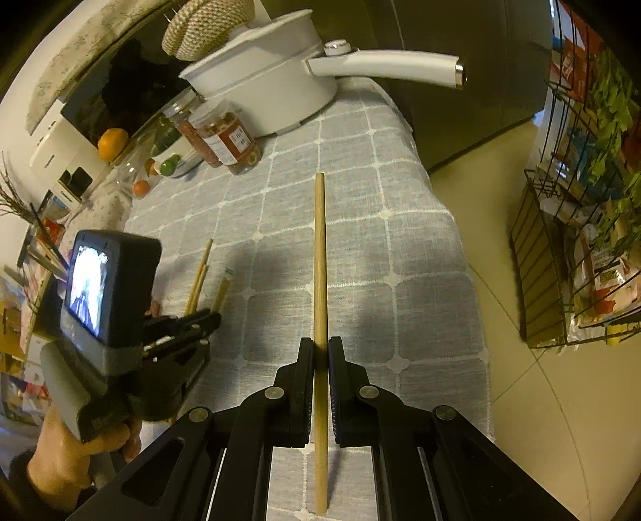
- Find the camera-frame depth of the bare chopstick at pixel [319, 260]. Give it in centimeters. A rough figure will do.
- It's roughly 14 centimeters from the lens.
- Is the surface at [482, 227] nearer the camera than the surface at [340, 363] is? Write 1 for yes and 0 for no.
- 0
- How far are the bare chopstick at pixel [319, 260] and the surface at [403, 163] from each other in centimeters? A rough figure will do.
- Around 18 centimeters, point to point.
